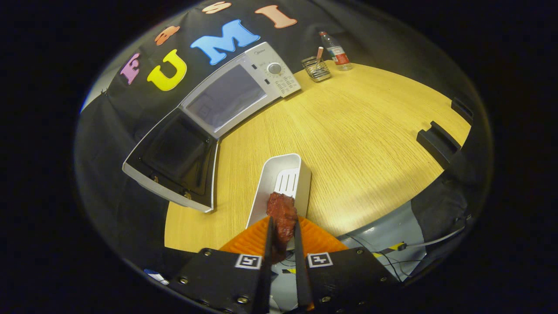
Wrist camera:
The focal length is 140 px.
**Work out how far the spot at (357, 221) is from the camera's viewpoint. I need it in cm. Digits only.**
14.6

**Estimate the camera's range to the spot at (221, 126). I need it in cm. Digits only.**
48.8

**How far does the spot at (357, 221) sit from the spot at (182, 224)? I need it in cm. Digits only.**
53.0

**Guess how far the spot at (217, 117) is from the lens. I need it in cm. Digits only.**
46.7

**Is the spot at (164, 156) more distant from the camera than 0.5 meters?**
no

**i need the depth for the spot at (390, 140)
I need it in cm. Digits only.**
17.2

